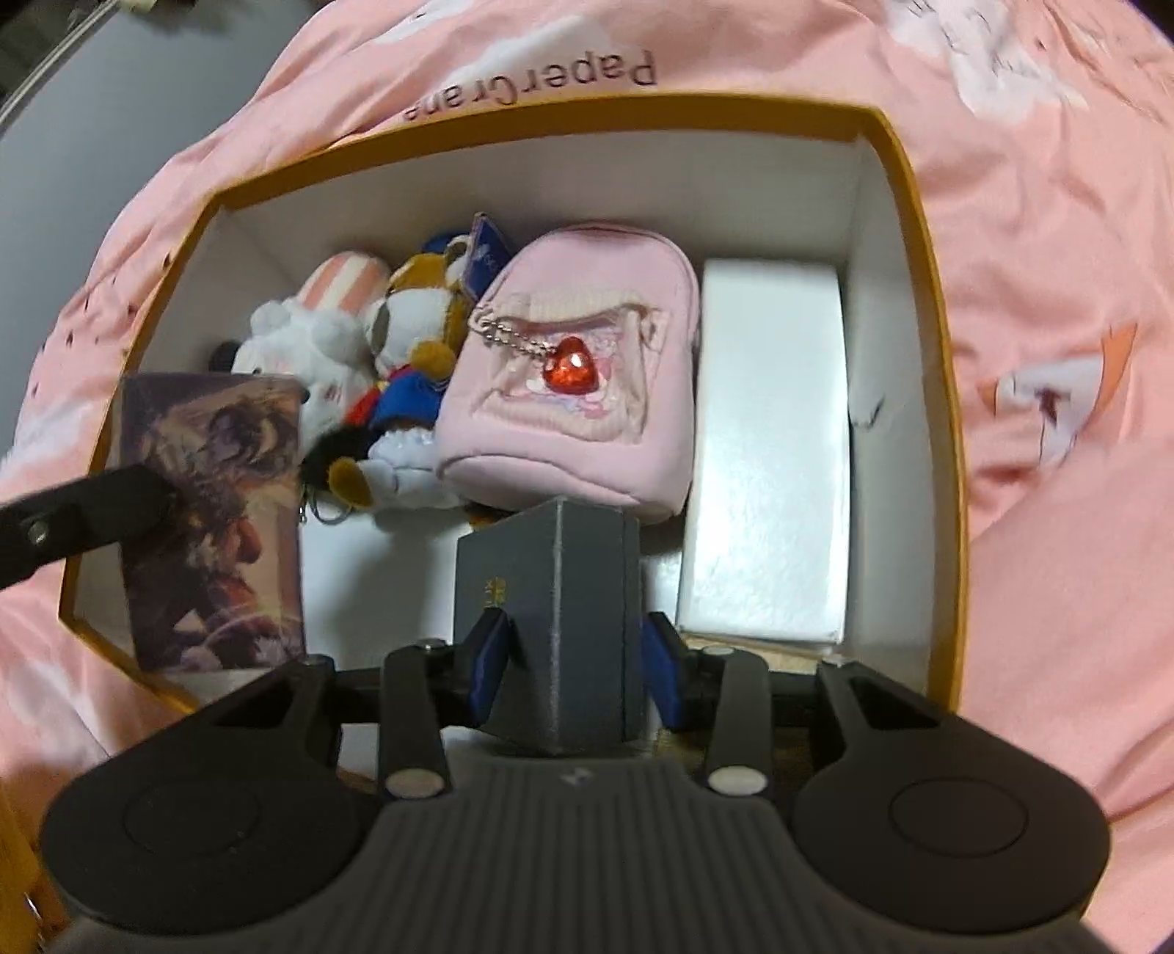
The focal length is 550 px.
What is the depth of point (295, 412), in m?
0.139
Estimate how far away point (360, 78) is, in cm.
31.2
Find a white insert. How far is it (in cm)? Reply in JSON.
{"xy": [764, 561], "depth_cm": 18.0}
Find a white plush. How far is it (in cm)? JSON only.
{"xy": [320, 346], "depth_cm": 21.4}
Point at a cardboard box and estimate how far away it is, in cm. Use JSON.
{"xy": [735, 177], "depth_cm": 17.1}
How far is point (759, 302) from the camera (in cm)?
20.4
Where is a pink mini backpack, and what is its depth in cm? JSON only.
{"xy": [519, 442], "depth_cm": 18.0}
